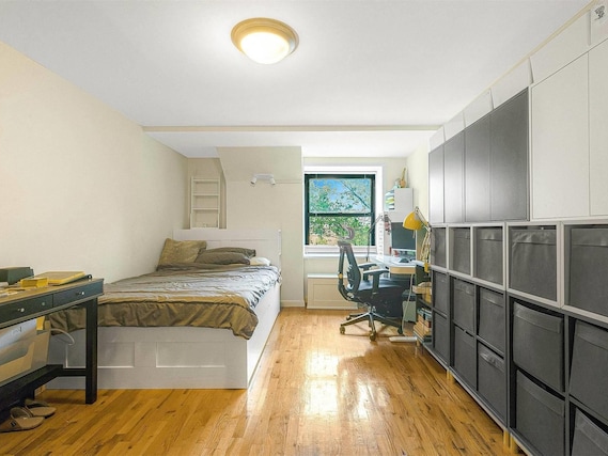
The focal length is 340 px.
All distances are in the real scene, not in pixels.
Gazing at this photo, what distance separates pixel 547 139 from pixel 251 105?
2.50 meters

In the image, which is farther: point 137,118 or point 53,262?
point 137,118

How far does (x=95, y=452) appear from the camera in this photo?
5.82 ft

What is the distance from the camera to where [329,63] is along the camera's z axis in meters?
2.46

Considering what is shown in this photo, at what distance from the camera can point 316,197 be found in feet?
18.9

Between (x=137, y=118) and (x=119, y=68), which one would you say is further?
(x=137, y=118)

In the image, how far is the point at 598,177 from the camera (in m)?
1.31

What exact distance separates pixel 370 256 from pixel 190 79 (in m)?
3.73

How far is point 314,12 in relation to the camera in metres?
1.88

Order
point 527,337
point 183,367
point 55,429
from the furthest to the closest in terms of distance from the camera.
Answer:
point 183,367
point 55,429
point 527,337

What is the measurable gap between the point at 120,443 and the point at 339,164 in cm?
445

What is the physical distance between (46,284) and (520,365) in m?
2.69

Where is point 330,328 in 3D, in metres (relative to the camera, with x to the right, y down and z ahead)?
(0.32, 1.20, 4.02)

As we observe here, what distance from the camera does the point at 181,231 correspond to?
16.3ft

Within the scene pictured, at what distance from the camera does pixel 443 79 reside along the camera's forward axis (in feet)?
8.88

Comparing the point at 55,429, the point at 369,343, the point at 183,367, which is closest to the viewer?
the point at 55,429

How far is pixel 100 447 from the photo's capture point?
181cm

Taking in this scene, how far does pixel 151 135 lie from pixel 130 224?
1174mm

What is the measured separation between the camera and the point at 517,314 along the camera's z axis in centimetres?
174

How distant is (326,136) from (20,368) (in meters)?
3.50

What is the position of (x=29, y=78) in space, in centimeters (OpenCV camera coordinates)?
(-199, -108, 246)

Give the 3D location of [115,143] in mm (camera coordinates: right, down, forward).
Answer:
(-1964, -882, 3550)

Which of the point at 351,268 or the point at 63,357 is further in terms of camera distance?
the point at 351,268
